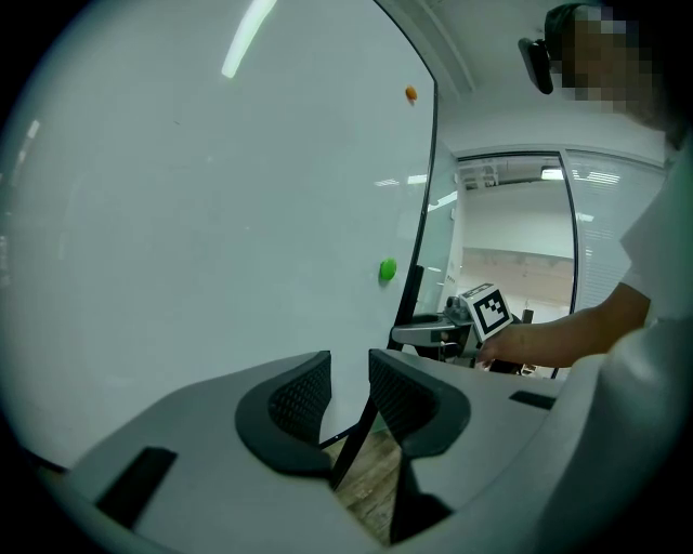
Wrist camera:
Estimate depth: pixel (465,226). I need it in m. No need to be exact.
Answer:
2.33
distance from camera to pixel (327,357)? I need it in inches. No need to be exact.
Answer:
4
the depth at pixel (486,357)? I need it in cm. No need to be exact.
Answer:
21
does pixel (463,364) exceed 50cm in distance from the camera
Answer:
no
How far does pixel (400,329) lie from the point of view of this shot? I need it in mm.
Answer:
233
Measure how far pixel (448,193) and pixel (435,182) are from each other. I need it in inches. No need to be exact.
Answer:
7
